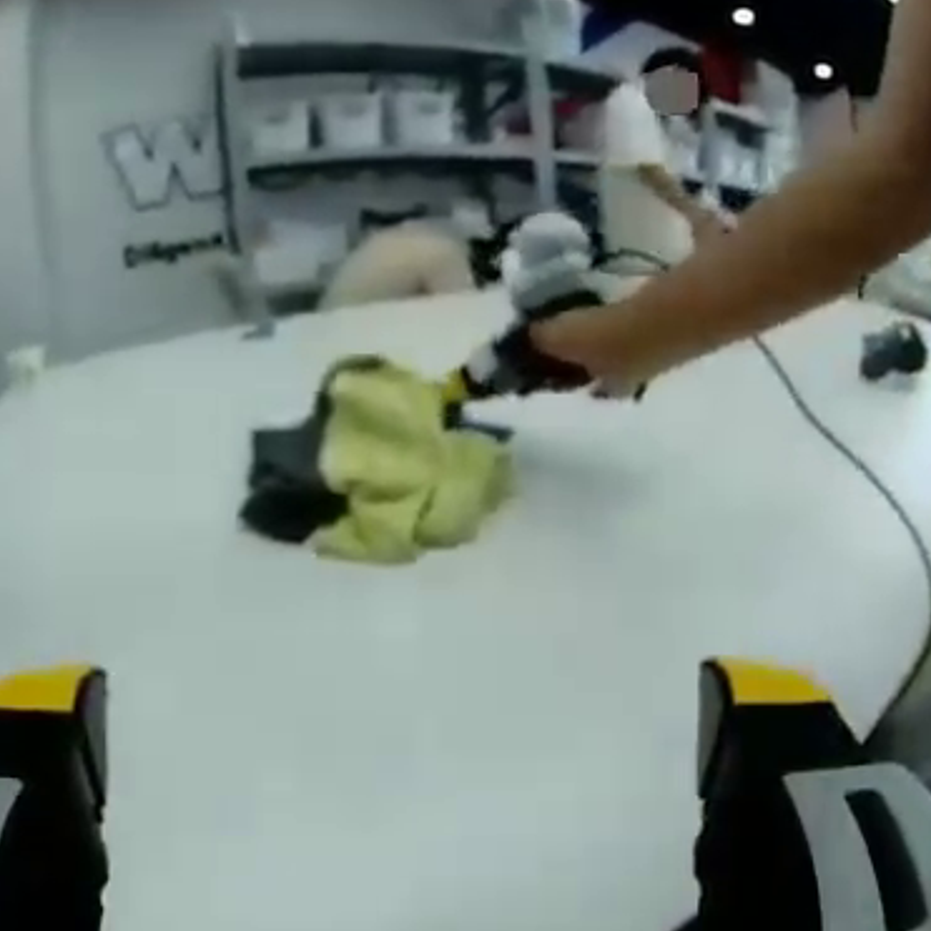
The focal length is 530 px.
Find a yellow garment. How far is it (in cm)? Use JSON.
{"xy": [422, 485], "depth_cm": 38.6}
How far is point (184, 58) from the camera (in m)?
2.119
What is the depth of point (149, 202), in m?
2.342
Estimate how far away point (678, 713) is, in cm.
21.0
